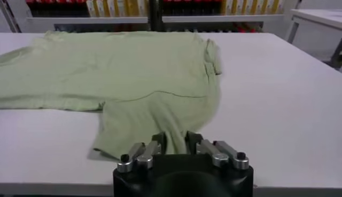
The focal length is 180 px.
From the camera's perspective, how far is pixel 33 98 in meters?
0.349

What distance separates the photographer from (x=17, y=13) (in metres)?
1.248

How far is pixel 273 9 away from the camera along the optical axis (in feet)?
4.104

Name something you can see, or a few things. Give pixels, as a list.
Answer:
- shirt [133, 69]

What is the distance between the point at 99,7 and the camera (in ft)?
3.996

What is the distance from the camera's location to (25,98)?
0.349 m
